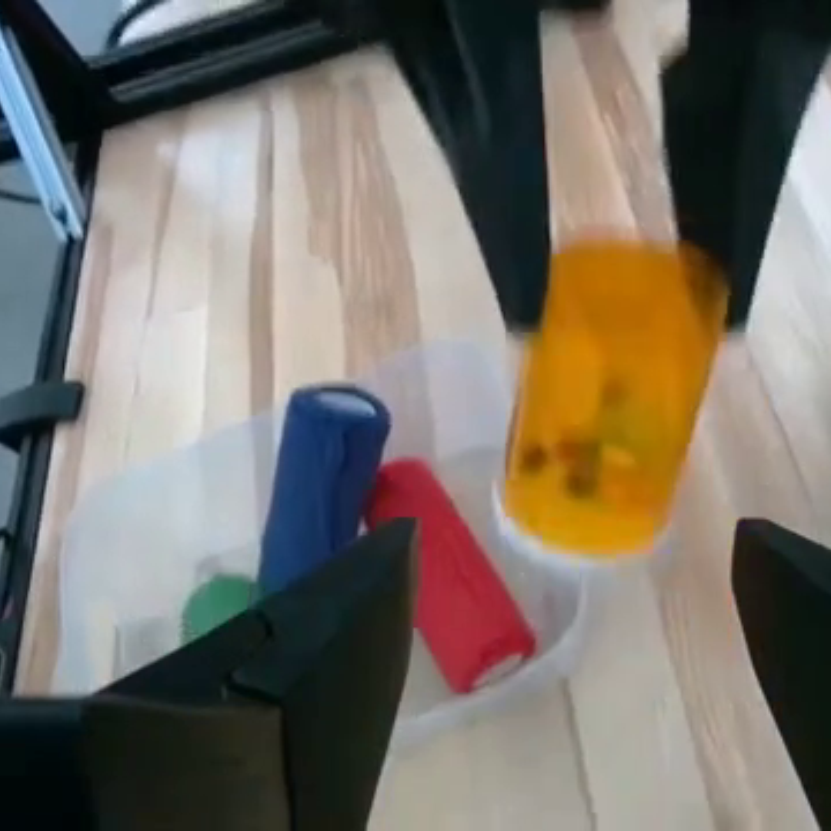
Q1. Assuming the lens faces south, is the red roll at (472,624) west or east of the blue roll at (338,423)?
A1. west

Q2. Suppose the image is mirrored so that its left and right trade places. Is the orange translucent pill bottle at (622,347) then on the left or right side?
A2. left

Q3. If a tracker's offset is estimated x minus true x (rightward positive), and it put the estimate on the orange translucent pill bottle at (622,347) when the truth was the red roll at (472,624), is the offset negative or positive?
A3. positive

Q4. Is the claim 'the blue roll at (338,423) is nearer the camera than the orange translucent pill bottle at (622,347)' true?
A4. no

